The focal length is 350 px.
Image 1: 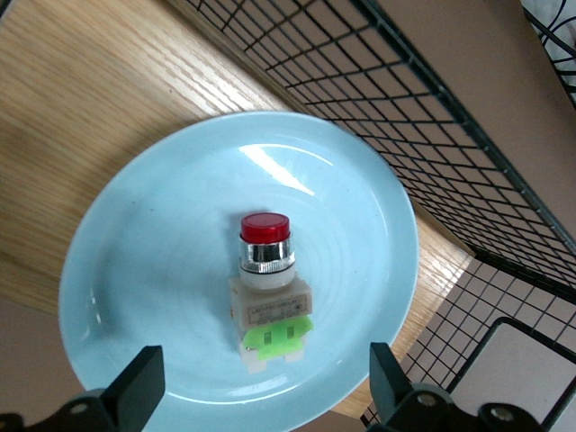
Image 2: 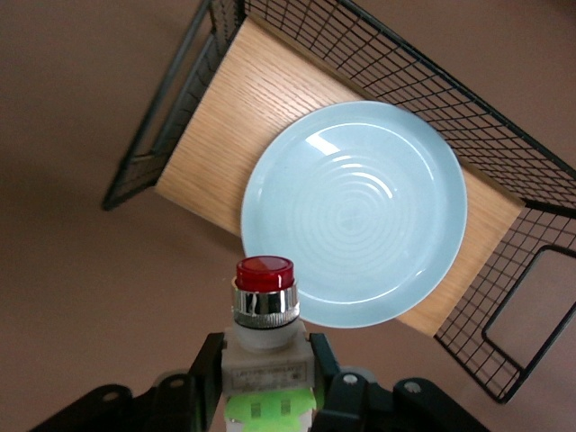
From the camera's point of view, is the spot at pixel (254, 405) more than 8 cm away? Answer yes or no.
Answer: Yes.
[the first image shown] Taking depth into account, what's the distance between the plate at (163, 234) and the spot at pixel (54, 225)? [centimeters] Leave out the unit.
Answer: 4.6
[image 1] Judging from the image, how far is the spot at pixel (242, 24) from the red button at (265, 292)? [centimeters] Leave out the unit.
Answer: 11.7
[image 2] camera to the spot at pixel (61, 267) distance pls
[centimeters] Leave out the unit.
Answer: 43.5
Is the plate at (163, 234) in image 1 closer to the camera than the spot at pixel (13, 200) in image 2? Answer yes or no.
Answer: Yes.
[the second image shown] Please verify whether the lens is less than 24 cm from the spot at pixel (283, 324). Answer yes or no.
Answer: Yes.
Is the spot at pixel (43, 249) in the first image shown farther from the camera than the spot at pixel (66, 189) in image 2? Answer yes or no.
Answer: No.
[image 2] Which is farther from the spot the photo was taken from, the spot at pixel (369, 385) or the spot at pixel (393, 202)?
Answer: spot at pixel (393, 202)
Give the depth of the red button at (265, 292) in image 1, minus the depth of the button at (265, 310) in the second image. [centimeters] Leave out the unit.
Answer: 3.4
